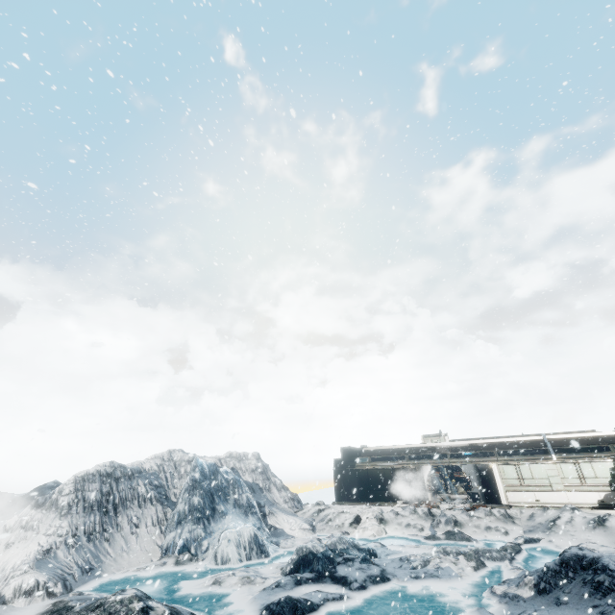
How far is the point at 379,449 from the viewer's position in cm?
3148

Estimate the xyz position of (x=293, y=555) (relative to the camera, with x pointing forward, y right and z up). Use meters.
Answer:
(14.26, -0.65, -11.52)

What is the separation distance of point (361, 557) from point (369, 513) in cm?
983

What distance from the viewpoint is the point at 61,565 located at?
14.5m

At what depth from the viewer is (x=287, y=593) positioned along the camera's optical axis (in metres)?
12.1

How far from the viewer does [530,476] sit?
22516mm

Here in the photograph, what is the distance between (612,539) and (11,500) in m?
62.7

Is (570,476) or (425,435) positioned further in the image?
(425,435)

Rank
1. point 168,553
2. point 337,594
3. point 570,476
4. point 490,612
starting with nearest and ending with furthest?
point 490,612 < point 337,594 < point 168,553 < point 570,476

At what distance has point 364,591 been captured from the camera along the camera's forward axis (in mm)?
11961

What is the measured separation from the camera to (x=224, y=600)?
476 inches

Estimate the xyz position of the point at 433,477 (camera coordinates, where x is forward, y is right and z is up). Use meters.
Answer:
(32.84, 13.50, -18.12)

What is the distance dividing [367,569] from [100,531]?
584 inches

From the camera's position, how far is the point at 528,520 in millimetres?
19938

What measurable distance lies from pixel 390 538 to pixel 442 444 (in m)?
11.5

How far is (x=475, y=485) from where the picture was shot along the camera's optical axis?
78.0 ft

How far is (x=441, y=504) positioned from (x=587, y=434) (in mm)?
12558

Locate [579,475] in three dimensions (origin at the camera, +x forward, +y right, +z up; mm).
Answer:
(21219, 18798, -11571)

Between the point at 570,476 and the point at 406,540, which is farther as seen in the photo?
the point at 570,476

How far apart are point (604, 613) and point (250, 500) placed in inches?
778

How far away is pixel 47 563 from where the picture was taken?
14.3 metres

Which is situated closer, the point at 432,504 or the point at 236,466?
the point at 432,504

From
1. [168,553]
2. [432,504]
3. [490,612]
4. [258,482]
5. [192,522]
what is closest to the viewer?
[490,612]
